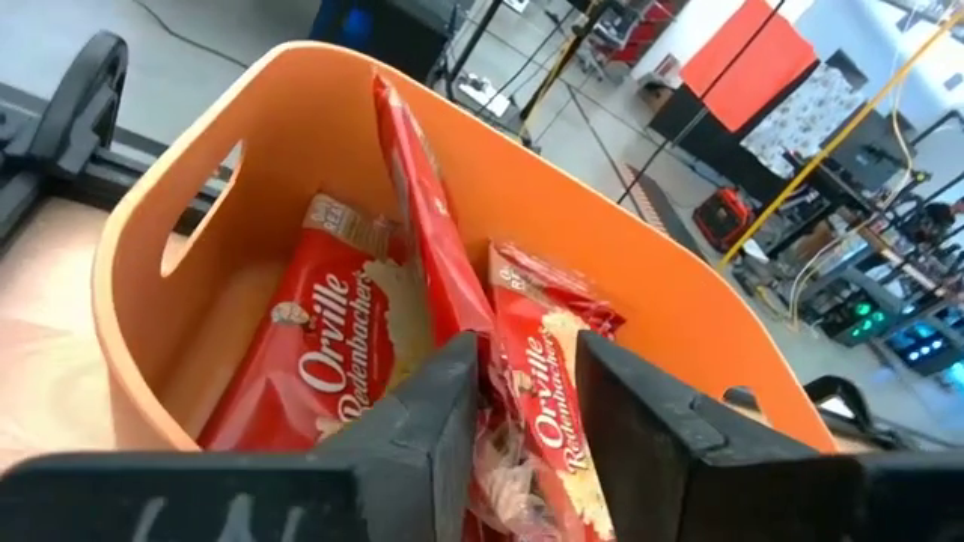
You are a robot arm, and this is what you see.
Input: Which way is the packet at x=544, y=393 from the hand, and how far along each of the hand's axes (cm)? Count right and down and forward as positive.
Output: [1.6, 6.8, 9.0]
